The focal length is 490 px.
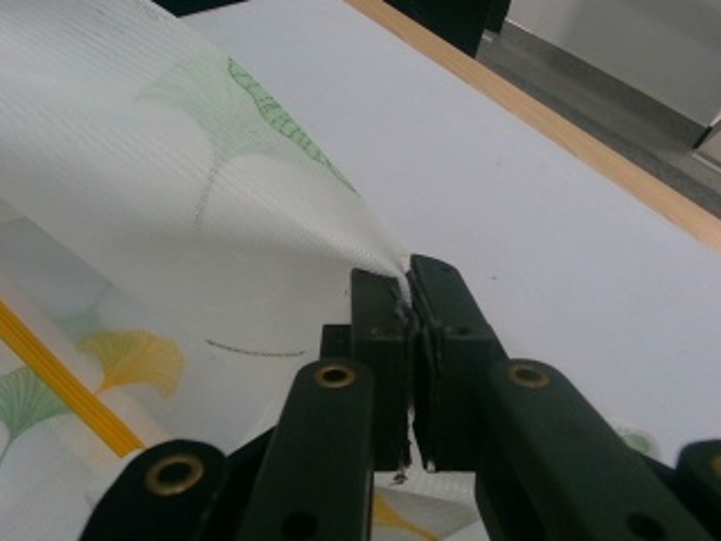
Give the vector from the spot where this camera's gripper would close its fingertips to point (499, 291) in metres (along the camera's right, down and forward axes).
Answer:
(0.067, 0.005, 0.157)

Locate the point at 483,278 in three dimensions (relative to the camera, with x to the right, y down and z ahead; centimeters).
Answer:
(6.9, 0.4, 27.4)

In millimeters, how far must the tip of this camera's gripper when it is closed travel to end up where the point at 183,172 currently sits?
63

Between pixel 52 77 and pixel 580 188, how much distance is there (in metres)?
0.301

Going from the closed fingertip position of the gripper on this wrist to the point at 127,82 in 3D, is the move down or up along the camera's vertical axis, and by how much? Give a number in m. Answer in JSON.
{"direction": "up", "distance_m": 0.058}

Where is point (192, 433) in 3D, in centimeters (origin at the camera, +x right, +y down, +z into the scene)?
(-7.1, 6.9, 20.7)

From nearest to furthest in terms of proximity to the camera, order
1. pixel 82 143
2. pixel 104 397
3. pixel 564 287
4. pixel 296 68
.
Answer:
pixel 82 143 → pixel 104 397 → pixel 564 287 → pixel 296 68

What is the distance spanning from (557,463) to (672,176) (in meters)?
1.534

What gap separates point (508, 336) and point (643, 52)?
1534 millimetres

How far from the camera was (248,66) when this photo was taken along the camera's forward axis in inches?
14.98

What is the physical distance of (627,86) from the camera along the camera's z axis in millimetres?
1548

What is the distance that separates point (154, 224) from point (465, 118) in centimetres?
28.6

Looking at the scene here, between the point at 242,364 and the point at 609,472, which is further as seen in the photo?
the point at 242,364

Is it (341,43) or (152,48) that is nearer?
(152,48)

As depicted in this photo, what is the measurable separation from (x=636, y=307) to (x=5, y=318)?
325mm

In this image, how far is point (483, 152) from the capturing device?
13.42 inches

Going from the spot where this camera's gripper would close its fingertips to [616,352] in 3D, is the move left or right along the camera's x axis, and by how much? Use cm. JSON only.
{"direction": "right", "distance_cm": 12.3}

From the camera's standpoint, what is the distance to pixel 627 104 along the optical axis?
4.894 feet

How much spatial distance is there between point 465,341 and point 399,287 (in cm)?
2.8

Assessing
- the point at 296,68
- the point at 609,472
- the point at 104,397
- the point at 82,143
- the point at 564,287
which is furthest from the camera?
the point at 296,68

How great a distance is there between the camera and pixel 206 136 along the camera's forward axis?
130 mm

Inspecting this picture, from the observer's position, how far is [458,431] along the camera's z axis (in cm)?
7.8

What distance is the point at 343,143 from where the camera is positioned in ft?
1.095

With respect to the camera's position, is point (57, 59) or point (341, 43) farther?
point (341, 43)

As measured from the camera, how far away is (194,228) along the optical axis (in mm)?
130

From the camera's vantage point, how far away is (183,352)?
0.229 meters

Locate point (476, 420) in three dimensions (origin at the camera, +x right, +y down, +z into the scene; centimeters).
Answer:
(1.8, 2.3, 7.4)
